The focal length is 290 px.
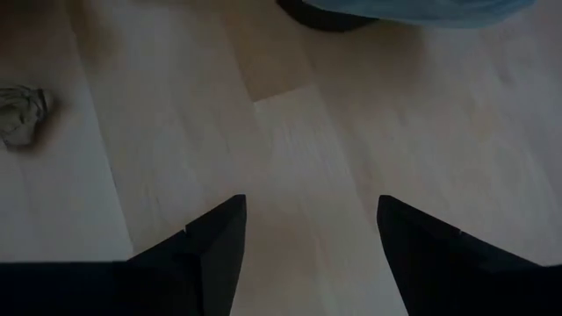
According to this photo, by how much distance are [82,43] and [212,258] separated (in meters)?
0.168

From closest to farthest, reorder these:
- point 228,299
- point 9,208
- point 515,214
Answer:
point 228,299 → point 9,208 → point 515,214

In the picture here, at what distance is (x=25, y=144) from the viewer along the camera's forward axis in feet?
0.492

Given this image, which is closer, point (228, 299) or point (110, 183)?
point (228, 299)

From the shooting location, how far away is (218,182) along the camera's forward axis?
16.2 centimetres

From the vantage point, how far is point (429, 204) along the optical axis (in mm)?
176

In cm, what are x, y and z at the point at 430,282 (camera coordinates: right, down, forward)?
(3.7, 3.1, 7.2)

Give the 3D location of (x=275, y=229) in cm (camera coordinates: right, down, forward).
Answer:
(-0.5, 3.9, 16.2)

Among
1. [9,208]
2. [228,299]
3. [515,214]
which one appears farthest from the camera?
[515,214]

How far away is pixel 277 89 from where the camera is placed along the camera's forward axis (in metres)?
0.177

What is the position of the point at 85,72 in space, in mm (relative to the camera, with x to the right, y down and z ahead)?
(-116, -51, 164)

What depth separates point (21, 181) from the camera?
0.149 m

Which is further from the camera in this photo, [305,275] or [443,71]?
[443,71]

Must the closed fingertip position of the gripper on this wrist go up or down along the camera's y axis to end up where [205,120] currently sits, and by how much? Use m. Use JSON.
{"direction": "up", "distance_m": 0.042}

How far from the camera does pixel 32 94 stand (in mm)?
148

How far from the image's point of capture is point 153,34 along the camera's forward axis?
173mm

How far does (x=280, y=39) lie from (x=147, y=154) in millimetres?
108

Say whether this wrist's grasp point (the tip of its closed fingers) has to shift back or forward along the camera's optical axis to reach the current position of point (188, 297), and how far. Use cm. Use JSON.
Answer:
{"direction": "back", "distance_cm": 5.2}

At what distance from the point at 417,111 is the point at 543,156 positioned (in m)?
0.095

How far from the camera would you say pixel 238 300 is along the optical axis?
15.2 cm

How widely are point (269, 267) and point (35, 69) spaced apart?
0.173m

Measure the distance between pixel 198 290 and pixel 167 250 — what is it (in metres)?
0.012

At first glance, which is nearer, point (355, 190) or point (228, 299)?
point (228, 299)

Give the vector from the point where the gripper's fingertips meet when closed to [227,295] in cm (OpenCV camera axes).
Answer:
(-2.7, 2.1, -2.6)

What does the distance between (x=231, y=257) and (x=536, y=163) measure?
0.715 ft

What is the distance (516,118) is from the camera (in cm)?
19.7

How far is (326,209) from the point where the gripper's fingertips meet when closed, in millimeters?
61
